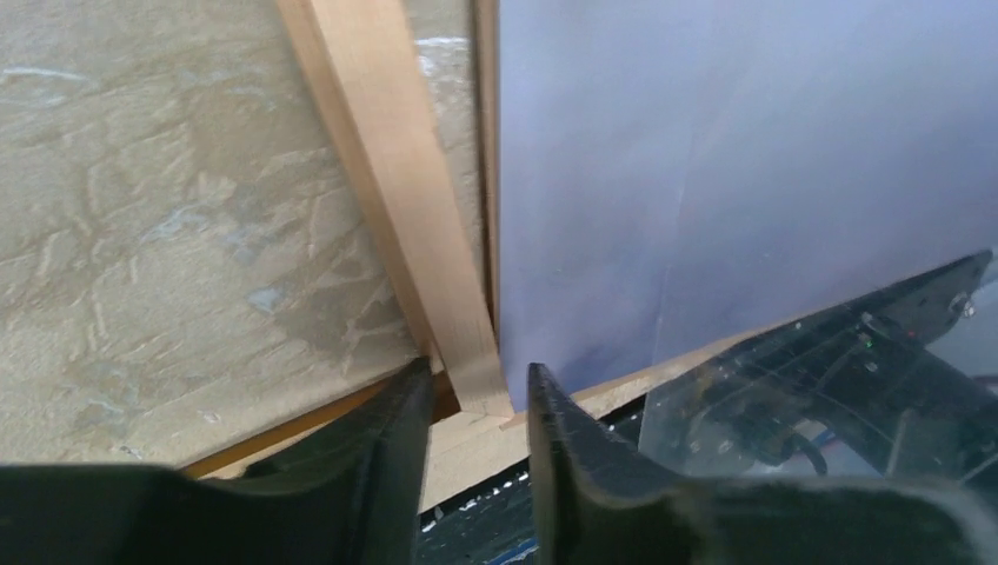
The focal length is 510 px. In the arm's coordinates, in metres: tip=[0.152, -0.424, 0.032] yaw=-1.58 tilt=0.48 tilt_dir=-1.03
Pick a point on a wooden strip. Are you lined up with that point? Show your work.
Wooden strip: pixel (351, 34)
Going straight down, the gripper lands at: (475, 362)
Offset right in the picture ≈ -0.023 m
Offset up in the picture ≈ 0.090 m
Picture right, in the arm's axes = (cos(yaw), sin(yaw)) = (cos(-1.58), sin(-1.58)) = (-0.009, -1.000)
Picture up, in the arm's axes = (-sin(yaw), cos(yaw)) = (1.000, -0.009)
Move = offset right · picture right + offset up · picture up = -0.023 · (-0.009, -1.000) + 0.090 · (1.000, -0.009) = (0.090, 0.022) m
Goal = tip + move = (0.152, -0.424) + (0.090, 0.022) = (0.242, -0.402) m
Distance to move = √(0.090² + 0.022²) = 0.093 m
Lined up (within 0.02 m)? 0.093 ≥ 0.02, so no
